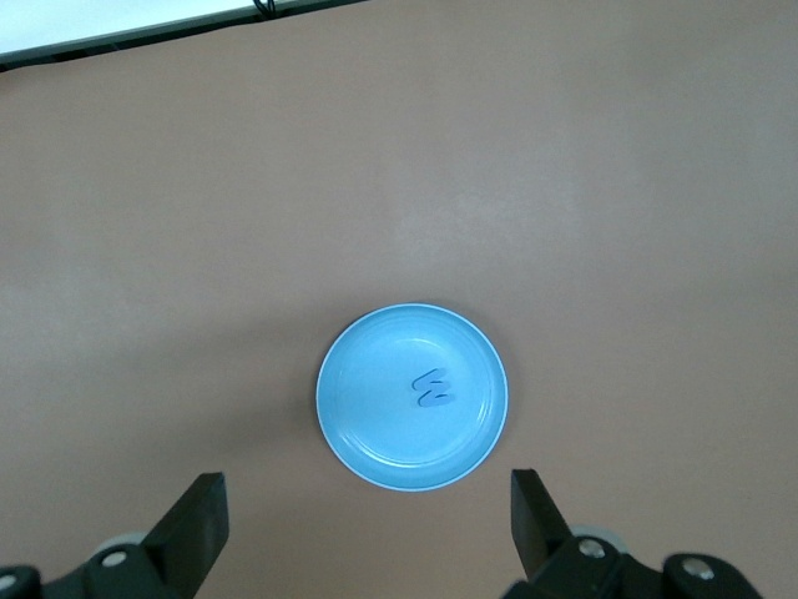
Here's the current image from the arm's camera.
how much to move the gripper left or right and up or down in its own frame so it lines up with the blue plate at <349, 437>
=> It's 0.041 metres to the left and 0.123 metres down in the gripper's frame.
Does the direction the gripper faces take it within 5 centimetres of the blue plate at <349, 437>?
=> no
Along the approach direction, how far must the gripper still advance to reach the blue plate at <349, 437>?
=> The blue plate at <349, 437>: 0.334 metres.
